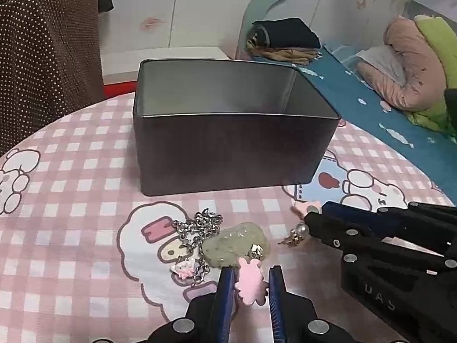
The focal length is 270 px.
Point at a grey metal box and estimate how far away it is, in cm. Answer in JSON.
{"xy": [213, 125], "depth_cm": 16.0}
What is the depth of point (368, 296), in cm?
11.3
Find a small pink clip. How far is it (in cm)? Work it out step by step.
Location: (250, 286)
Endpoints: (249, 305), (253, 258)
Apparent size = √((253 - 249)² + (305 - 258)²) = 47 px
True size ≈ 2.4 cm
Distance = focal length × true size / apparent size = 270 × 2.4 / 47 = 13.8 cm
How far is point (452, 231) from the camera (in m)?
0.133
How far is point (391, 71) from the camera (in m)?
1.174
